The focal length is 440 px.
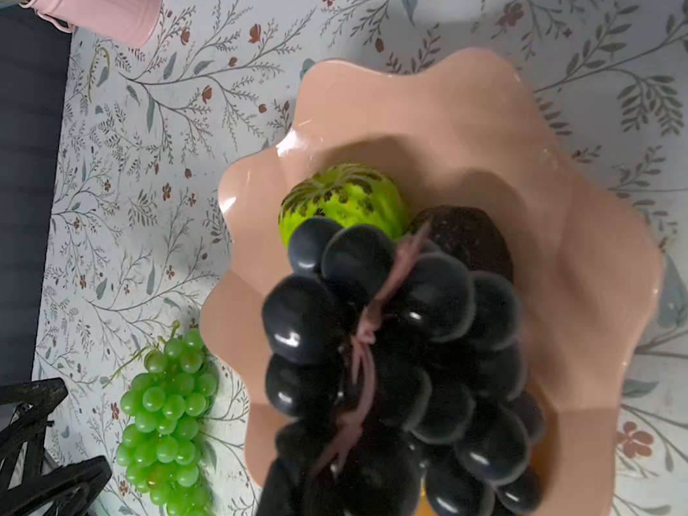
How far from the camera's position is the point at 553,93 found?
0.241 metres

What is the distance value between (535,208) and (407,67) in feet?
0.424

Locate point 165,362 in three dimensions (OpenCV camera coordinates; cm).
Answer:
(-15.6, 8.4, 37.1)

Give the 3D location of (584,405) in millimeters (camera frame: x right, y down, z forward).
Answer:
(98, 56, 194)

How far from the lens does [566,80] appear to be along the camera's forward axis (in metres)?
0.238

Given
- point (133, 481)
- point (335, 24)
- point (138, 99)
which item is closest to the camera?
point (335, 24)

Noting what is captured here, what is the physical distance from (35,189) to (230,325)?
1.724 feet

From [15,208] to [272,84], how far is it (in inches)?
19.67

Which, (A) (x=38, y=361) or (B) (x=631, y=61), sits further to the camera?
(A) (x=38, y=361)

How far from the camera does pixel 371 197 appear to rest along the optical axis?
8.97 inches

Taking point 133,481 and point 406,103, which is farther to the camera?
point 133,481

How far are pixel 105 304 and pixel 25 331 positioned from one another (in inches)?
10.33

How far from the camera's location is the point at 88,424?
0.527 metres

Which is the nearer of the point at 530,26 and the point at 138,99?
the point at 530,26

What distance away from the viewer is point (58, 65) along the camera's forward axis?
612 mm

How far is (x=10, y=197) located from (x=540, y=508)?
2.364 feet

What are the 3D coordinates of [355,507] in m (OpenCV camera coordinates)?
(0.002, 0.048, 0.094)

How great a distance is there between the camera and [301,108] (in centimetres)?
26.2

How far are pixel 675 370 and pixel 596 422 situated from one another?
0.059 meters

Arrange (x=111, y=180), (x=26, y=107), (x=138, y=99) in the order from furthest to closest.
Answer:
(x=26, y=107) > (x=111, y=180) > (x=138, y=99)

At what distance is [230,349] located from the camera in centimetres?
29.5

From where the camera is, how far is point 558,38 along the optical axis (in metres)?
0.240

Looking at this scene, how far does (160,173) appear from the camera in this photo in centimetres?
44.6
